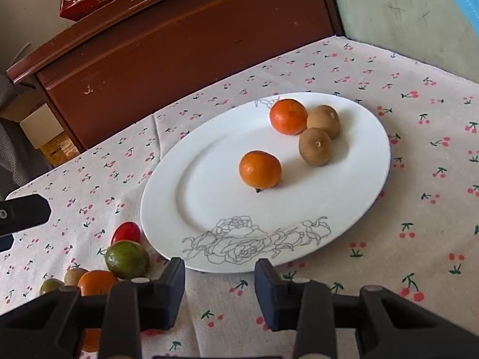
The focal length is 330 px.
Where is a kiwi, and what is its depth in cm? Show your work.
Position in the image: (314, 142)
Opposite edges: (315, 127), (315, 166)
Span in the image = 166 - 127 = 39 px
Real span: about 2.8 cm
Distance = focal length * real span / span in the image = 330 * 2.8 / 39 = 23.7 cm
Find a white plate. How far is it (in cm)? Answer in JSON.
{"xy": [199, 214], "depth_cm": 25.6}
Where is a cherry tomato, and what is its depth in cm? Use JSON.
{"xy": [127, 231], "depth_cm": 25.9}
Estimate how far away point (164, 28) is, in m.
0.41
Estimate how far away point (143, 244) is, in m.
0.26
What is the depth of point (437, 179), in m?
0.19
